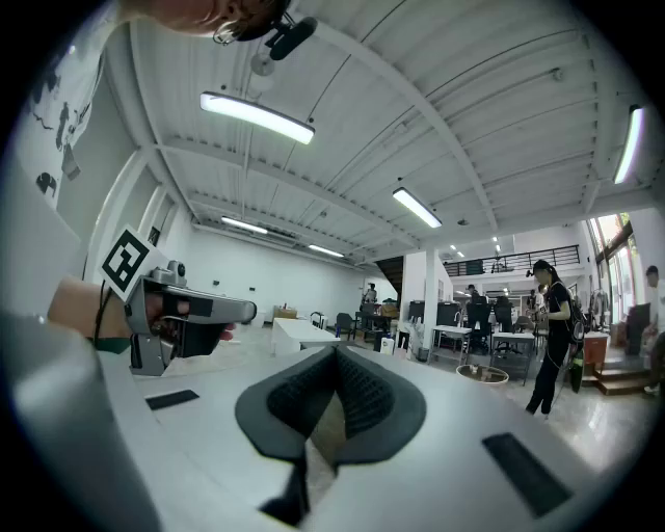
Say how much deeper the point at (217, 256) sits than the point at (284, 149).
259 centimetres.
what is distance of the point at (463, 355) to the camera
Approximately 243 centimetres.
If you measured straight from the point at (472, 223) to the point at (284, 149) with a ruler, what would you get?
Close to 386 centimetres.
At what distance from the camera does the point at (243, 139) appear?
That's 165 centimetres.
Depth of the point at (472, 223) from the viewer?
That's 271 centimetres.
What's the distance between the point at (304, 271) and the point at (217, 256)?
I get 307 centimetres.
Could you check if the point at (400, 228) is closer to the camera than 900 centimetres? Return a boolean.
True
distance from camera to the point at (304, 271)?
Somewhere near 578 centimetres.
